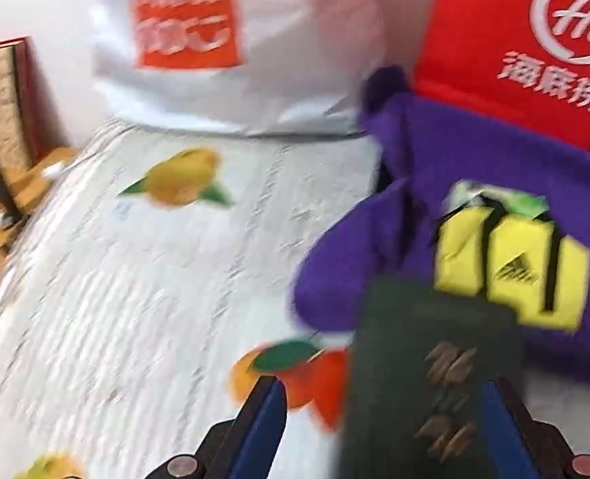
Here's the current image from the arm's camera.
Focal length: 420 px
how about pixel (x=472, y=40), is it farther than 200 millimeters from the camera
yes
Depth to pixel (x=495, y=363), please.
155 millimeters
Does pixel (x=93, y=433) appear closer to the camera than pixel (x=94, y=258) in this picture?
yes
